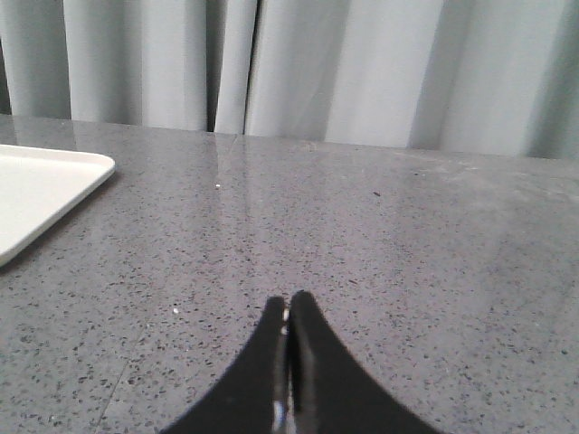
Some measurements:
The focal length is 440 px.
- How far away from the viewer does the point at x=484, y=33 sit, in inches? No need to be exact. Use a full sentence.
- The point at x=484, y=33 sits 24 inches from the camera.
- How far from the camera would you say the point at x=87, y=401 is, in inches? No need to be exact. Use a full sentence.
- The z-distance from the camera to the point at x=87, y=401 is 8 inches.
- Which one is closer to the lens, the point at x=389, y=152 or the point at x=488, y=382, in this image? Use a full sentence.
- Looking at the point at x=389, y=152 and the point at x=488, y=382, the camera sits closer to the point at x=488, y=382.
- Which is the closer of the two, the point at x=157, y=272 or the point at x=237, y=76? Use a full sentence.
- In the comparison between the point at x=157, y=272 and the point at x=237, y=76, the closer to the camera is the point at x=157, y=272.
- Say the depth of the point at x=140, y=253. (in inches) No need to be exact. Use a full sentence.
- The image puts the point at x=140, y=253 at a depth of 12 inches.
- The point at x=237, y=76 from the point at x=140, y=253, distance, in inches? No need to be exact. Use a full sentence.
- In the real scene, the point at x=237, y=76 and the point at x=140, y=253 are separated by 14 inches, point to point.
